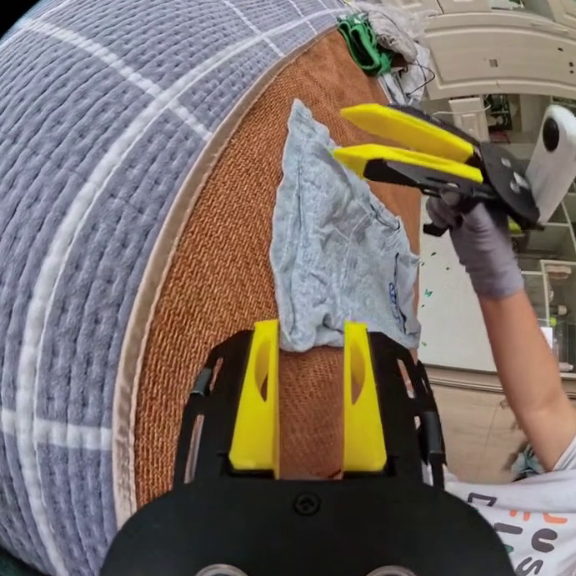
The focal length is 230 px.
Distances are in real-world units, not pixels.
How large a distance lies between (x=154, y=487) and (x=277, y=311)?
27.8 cm

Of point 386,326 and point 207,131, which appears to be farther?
point 386,326

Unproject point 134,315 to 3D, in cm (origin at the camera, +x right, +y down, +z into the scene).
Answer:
(-14.5, 2.1, 19.5)

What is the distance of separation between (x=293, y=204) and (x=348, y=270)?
0.723 feet

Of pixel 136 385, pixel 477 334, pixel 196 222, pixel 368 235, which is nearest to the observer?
pixel 136 385

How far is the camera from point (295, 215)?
37.1 centimetres

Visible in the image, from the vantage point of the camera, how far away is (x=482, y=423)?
1.94m

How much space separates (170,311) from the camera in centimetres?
22.6

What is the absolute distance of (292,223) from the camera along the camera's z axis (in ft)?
1.20

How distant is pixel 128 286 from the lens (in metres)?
0.20

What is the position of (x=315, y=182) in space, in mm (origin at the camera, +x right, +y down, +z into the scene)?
(45, -187, 393)

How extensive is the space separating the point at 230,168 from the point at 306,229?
15.3 centimetres

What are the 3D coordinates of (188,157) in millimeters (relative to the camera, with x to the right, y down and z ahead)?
(-119, -157, 248)

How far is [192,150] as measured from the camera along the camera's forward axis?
251 millimetres

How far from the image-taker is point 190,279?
0.813 feet

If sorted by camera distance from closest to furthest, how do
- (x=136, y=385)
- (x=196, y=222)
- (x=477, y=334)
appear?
(x=136, y=385)
(x=196, y=222)
(x=477, y=334)

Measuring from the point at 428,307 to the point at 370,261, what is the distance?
2.68 meters

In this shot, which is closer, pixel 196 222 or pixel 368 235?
pixel 196 222

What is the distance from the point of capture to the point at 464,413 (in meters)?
2.15

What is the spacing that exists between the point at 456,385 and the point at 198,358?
3480mm

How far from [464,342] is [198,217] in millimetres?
3305

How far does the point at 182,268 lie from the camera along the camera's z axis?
240 millimetres

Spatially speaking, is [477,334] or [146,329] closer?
[146,329]
